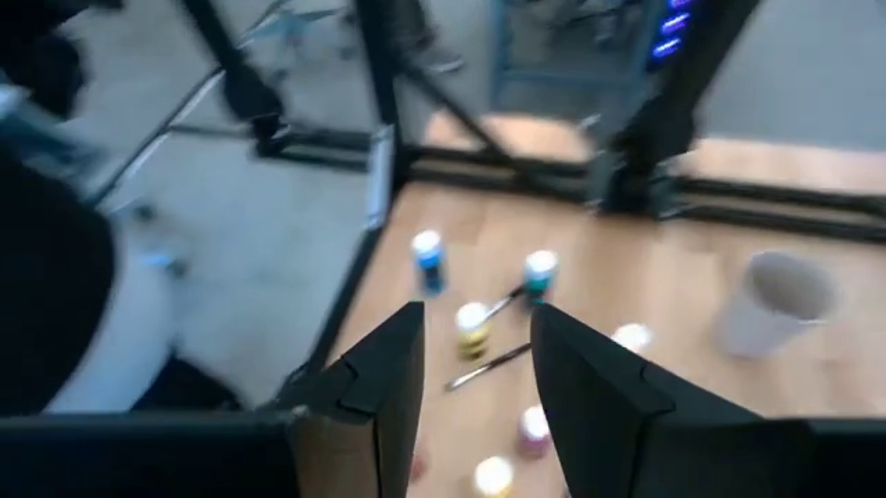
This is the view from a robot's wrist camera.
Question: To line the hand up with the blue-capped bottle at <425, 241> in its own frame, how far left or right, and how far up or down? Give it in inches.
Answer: left: 1.2in, down: 5.2in

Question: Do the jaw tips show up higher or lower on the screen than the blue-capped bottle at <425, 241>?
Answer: lower

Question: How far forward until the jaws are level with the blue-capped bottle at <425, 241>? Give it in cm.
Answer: 42.1cm

